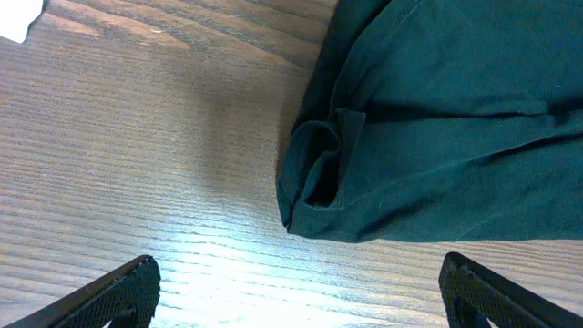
> Determine whether the garment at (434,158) is positioned to the right of the gripper in the frame.
A. Yes B. No
A
> How far does the TCP still need to travel forward to reach the level of the garment?
A. 3 centimetres B. 13 centimetres C. 8 centimetres D. 5 centimetres
B
